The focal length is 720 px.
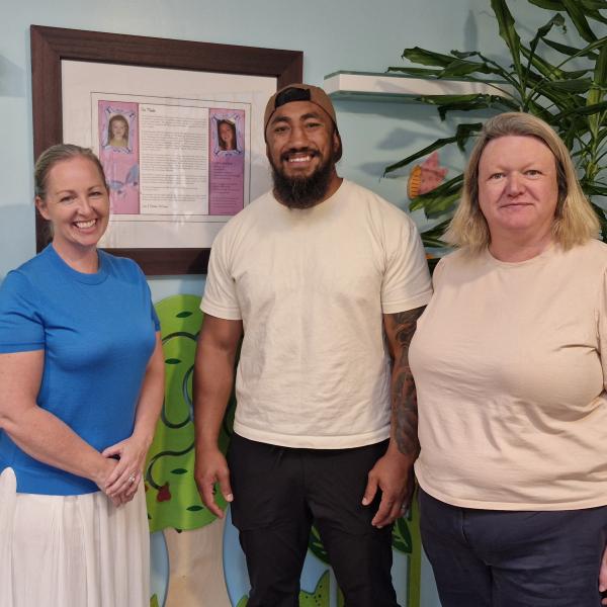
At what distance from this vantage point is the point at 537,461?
140 cm

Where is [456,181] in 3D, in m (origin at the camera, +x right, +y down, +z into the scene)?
(0.41, -0.33, 1.93)

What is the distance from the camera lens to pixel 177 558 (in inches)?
85.0

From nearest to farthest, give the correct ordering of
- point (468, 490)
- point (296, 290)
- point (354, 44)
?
point (468, 490) < point (296, 290) < point (354, 44)

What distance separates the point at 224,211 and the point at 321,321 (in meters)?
0.53

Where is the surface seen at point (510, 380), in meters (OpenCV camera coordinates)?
(0.40, 0.15, 1.40)

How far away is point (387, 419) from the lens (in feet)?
6.07

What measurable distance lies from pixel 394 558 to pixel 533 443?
1085 mm

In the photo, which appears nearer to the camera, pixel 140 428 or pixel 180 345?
pixel 140 428

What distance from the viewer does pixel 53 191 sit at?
5.07 ft

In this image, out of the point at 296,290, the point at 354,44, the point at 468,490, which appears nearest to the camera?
the point at 468,490

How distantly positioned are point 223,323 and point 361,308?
387 mm

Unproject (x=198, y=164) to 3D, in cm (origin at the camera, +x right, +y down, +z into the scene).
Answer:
(-30, -40, 206)

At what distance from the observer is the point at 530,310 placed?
56.1 inches

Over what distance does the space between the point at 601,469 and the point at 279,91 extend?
46.7 inches

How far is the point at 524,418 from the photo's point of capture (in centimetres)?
141

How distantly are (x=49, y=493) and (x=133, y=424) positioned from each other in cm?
24

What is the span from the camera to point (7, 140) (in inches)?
73.1

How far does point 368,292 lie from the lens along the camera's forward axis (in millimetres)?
1797

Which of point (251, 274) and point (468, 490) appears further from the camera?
point (251, 274)

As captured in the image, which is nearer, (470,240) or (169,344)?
(470,240)

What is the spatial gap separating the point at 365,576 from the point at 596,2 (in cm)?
158

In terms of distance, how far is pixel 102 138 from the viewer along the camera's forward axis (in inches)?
76.4
